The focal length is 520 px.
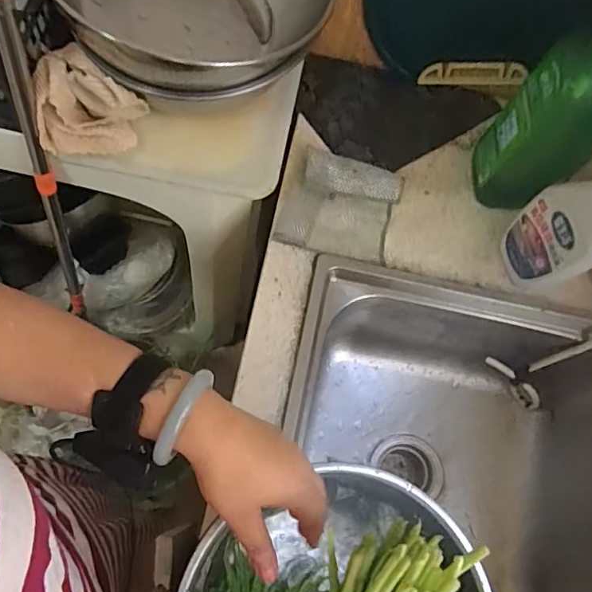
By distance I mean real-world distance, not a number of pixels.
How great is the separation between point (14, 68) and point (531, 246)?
0.594m

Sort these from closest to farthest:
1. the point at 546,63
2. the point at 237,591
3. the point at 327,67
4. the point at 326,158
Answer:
the point at 237,591 < the point at 546,63 < the point at 326,158 < the point at 327,67

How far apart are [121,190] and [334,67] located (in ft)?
1.160

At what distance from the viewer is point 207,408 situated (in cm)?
35.1

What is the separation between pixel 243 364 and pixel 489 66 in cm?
51.8

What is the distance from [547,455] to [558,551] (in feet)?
0.433

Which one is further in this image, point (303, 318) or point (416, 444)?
point (416, 444)

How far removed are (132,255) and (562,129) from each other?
72.8 centimetres

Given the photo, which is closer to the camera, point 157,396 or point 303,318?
point 157,396

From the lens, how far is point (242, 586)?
0.489 m

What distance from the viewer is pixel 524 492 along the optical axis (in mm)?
786

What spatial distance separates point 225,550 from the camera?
50.0 cm

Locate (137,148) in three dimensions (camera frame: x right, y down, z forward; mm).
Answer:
(-189, -168, 606)

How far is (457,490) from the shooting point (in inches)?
31.21

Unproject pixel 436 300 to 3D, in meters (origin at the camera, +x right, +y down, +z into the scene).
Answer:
(0.169, 0.012, 0.682)

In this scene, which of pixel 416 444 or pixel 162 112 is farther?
pixel 416 444

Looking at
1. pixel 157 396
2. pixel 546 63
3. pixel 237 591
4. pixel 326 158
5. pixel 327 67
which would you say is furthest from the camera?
pixel 327 67

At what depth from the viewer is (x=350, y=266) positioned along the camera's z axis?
0.675 meters

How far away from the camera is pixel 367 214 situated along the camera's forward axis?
0.703m

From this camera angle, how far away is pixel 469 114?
0.802m

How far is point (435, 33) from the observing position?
754mm

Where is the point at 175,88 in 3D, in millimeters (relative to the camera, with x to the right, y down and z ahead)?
(-127, -206, 540)

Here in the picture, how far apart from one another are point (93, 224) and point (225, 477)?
68.6cm
